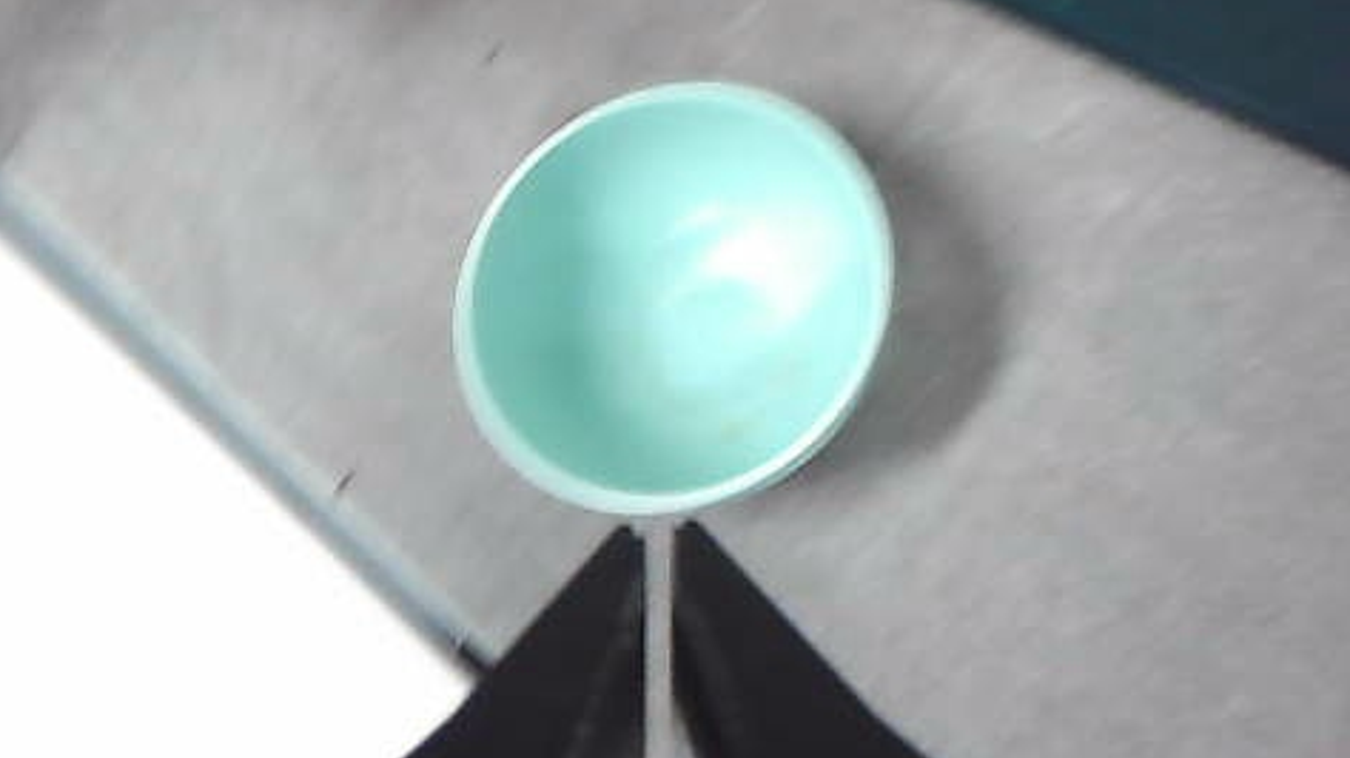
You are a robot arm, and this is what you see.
What's the grasp width for the bowl @ (670, 312)? Measure in inches.
Approximately 4.7 inches.
Work out how far the bowl @ (670, 312) is from the camera's viewpoint. Measure in inches.
Approximately 15.4 inches.
